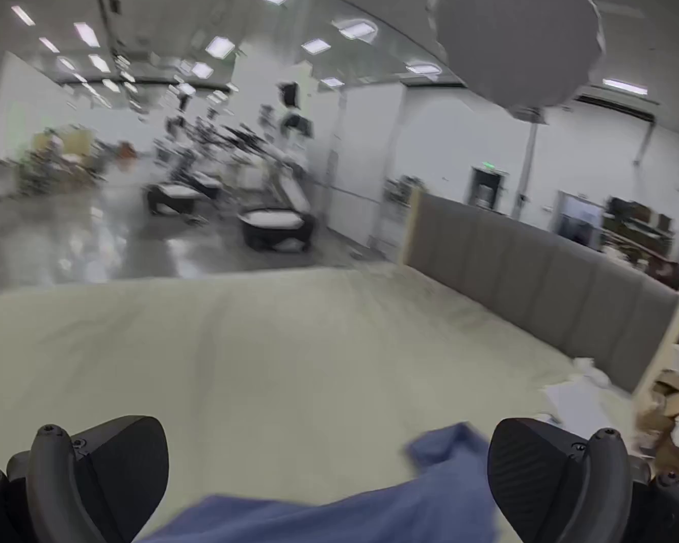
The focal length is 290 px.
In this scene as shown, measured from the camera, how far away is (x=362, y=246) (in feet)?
10.568

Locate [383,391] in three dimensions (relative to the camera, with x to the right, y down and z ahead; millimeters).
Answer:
(88, 238, 542)

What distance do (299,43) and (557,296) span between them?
6.768 m

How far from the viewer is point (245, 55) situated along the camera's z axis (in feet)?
15.401

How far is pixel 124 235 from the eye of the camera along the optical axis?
2.412 m

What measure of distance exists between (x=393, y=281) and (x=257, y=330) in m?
0.638

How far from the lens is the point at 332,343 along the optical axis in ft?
2.196

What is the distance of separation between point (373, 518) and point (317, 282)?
0.783 m

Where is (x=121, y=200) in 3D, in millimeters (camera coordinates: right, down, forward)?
(-3559, -1195, 3773)

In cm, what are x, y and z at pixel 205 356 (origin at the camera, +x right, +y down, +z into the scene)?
(-27.0, 17.2, 52.9)

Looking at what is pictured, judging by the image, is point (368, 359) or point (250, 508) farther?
point (368, 359)

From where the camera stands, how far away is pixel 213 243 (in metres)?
2.619

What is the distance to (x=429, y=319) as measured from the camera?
87.9 centimetres

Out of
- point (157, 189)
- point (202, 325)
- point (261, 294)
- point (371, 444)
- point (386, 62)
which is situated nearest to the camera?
point (371, 444)

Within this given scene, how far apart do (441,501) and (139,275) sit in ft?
7.045

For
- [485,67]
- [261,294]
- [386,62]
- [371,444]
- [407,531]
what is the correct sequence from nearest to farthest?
[407,531] → [371,444] → [261,294] → [485,67] → [386,62]

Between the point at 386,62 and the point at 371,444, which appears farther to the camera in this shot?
the point at 386,62

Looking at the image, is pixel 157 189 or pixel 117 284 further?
pixel 157 189

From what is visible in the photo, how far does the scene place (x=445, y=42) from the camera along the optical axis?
3.552 ft

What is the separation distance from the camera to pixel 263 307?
77.0 centimetres

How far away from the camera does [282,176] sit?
8.357ft

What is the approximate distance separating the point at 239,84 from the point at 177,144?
2.966m

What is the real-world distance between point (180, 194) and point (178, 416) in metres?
3.520
